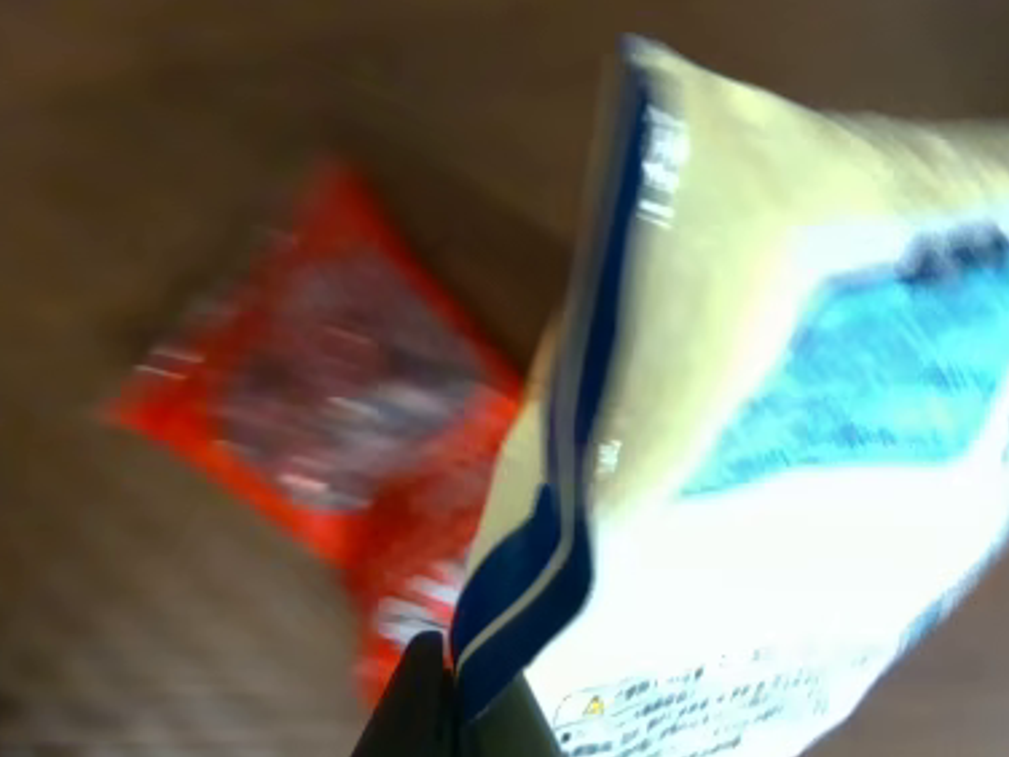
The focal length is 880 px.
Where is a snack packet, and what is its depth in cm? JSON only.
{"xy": [331, 390], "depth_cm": 26.8}
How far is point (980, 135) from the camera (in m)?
0.243
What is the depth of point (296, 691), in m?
0.323
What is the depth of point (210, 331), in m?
0.285
